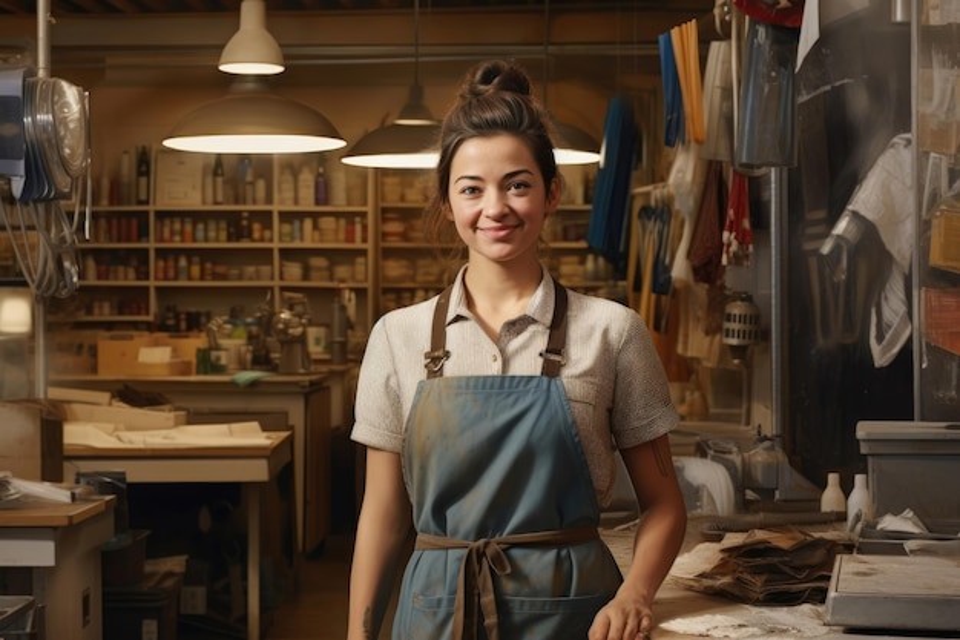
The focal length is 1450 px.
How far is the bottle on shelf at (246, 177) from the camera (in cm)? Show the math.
Edge pixels: (246, 156), (246, 204)
Physical span ≈ 36.1 cm
Apparent span = 204 - 156 = 48 px
Depth = focal length * physical span / apparent span = 1450 * 36.1 / 48 = 1090.5 cm
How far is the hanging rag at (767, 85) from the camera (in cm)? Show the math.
Edge pixels: (769, 24), (765, 166)
Physical span ≈ 33.9 cm
Apparent span = sqrt((769 - 765)^2 + (166 - 24)^2) = 142 px
Depth = focal length * physical span / apparent span = 1450 * 33.9 / 142 = 346.2 cm
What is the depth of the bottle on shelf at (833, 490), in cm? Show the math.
Edge pixels: (833, 471), (833, 513)
Physical span ≈ 9.6 cm
Apparent span = 513 - 471 = 42 px
Depth = focal length * physical span / apparent span = 1450 * 9.6 / 42 = 331.4 cm
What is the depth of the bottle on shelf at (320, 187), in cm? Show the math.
Edge pixels: (321, 163), (321, 206)
Physical span ≈ 31.4 cm
Apparent span = 206 - 163 = 43 px
Depth = focal length * physical span / apparent span = 1450 * 31.4 / 43 = 1058.8 cm
